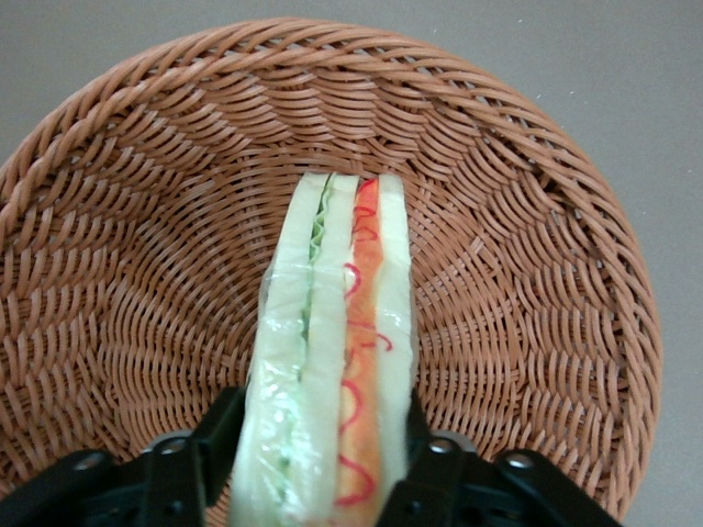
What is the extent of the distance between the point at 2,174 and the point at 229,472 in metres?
0.14

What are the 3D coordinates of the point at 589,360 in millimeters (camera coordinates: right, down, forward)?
(105, 41, 189)

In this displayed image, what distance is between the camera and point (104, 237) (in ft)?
0.66

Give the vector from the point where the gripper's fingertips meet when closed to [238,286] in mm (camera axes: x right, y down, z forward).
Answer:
(-46, -44, 50)

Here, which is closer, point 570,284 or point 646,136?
point 570,284

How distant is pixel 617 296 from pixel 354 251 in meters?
0.11

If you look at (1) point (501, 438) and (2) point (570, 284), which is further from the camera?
(1) point (501, 438)

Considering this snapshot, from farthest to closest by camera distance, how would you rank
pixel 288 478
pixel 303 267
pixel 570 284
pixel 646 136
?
pixel 646 136 → pixel 570 284 → pixel 303 267 → pixel 288 478

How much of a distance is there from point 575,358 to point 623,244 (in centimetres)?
5.8

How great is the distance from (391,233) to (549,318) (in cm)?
9.4

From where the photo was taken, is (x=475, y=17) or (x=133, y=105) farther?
(x=475, y=17)

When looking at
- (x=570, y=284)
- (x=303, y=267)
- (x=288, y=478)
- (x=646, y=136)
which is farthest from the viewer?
(x=646, y=136)

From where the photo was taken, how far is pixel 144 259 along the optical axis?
0.21m

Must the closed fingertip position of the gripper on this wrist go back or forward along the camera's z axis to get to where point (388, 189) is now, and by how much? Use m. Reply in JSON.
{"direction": "forward", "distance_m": 0.022}

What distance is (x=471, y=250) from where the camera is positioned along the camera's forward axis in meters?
0.21

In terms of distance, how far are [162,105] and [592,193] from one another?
0.17 meters

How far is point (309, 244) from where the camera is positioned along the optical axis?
0.16 metres

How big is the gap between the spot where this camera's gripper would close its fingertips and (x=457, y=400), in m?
0.09

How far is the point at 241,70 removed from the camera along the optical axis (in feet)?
0.53

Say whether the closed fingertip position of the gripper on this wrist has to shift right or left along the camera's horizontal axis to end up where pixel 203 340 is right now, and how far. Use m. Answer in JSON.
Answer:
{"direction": "left", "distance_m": 0.064}

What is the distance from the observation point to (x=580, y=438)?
0.640 ft

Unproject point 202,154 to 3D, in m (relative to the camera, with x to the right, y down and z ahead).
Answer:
(-0.070, -0.053, 0.195)

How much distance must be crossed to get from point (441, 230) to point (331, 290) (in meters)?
0.09

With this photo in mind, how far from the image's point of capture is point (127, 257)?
210 millimetres

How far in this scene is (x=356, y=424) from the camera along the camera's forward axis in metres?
0.12

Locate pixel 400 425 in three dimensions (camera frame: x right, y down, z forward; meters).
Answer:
(0.014, 0.046, 0.126)

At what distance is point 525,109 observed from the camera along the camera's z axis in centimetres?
15.6
